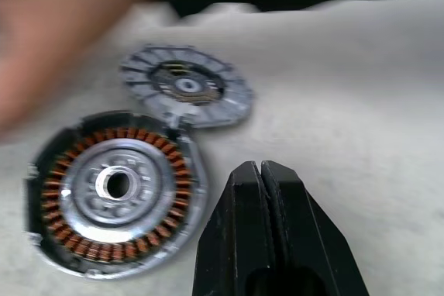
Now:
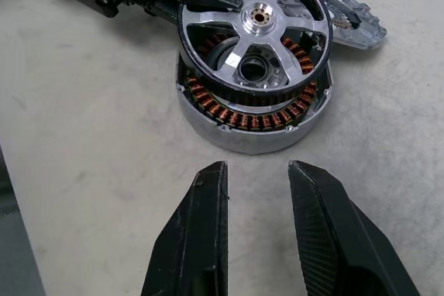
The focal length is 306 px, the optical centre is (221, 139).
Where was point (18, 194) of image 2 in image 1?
out of view
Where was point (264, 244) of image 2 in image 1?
out of view
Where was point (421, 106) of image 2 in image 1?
[300, 161]
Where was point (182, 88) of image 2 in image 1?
[38, 237]
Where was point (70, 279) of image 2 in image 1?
out of view
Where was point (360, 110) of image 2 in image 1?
hidden
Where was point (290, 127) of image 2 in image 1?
[173, 242]
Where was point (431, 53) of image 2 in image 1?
[299, 99]
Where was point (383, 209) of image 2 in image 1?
hidden
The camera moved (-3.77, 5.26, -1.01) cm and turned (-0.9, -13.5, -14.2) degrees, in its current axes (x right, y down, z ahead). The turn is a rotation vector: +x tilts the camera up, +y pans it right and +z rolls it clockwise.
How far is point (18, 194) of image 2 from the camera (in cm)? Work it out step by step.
Same point in image 1: out of view, so can't triangulate
Depth by eye ≈ 16.3 cm
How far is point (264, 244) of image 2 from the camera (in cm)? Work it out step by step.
Same point in image 1: out of view, so can't triangulate
Depth by eye ≈ 15.7 cm
